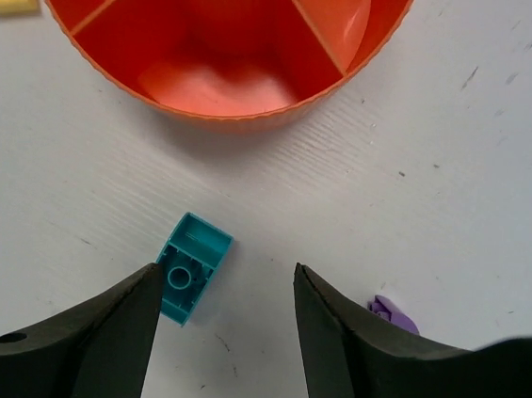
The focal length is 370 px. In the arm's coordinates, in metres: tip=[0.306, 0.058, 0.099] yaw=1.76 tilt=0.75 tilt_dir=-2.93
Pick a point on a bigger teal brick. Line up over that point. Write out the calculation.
Bigger teal brick: at (191, 266)
Where the gripper would land: (234, 242)
Offset right in the picture: about -0.023 m
Offset up in the picture: about -0.012 m
Picture right, in the arm's axes = (cos(yaw), sin(yaw)) = (cos(1.76), sin(1.76)) = (-0.188, 0.982)
Picture up, in the arm's axes = (-sin(yaw), cos(yaw)) = (-0.982, -0.188)
Move = offset right * picture right + offset up * picture up = -0.023 * (-0.188, 0.982) + (-0.012) * (-0.982, -0.188) = (0.016, -0.020) m
Goal = tip + move = (0.306, 0.058) + (0.016, -0.020) = (0.322, 0.038) m
Distance to move = sqrt(0.016^2 + (-0.020)^2) = 0.026 m
Lined up before moving (within 0.02 m)? 0.026 >= 0.02, so no
